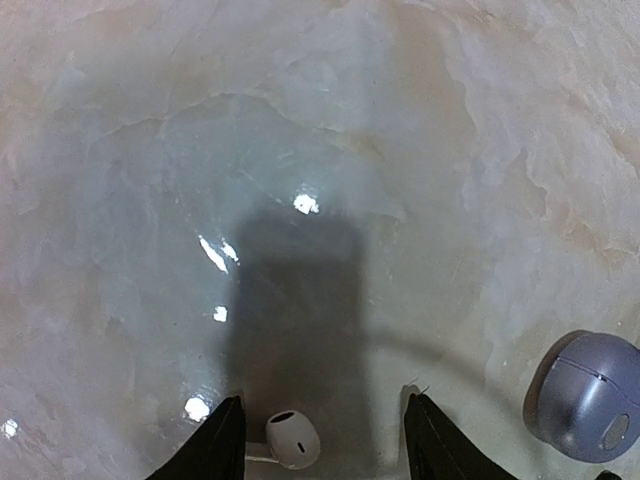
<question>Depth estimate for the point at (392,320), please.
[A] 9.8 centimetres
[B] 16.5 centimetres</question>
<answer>[A] 9.8 centimetres</answer>
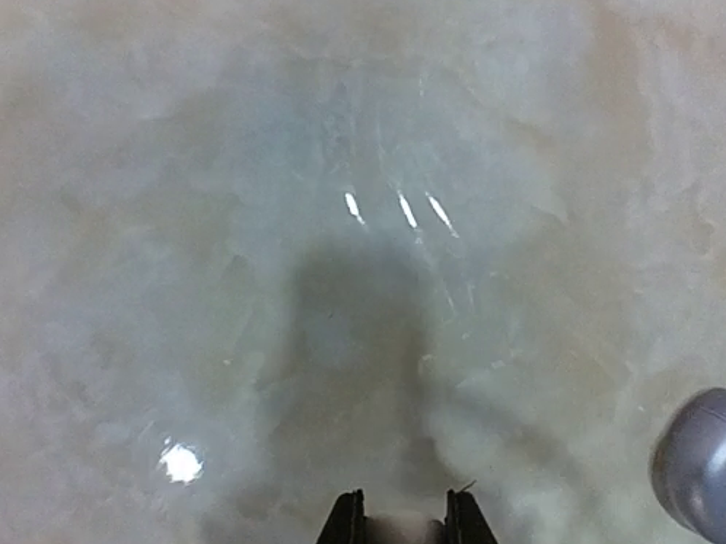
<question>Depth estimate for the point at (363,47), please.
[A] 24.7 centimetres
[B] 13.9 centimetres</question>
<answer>[B] 13.9 centimetres</answer>
